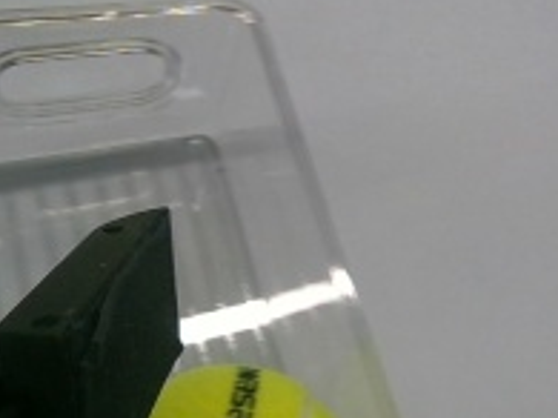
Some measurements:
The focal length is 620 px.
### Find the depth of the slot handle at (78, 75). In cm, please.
25.5 centimetres

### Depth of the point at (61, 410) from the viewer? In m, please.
0.071 metres

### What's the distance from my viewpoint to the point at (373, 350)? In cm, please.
23.2 centimetres

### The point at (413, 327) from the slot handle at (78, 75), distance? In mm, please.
165 millimetres

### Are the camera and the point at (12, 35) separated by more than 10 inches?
nope

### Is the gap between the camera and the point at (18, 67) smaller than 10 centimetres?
nope

